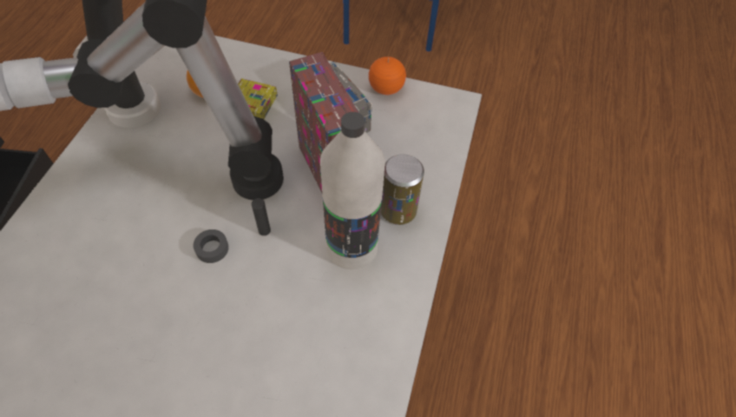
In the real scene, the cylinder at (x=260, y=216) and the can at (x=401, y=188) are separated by 23.3 cm, point to point.
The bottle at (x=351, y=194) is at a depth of 72.7 cm.
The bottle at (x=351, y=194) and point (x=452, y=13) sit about 218.5 cm from each other.
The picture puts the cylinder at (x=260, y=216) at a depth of 88.7 cm.
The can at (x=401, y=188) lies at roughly 86.4 cm from the camera.
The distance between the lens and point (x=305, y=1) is 267.5 cm.
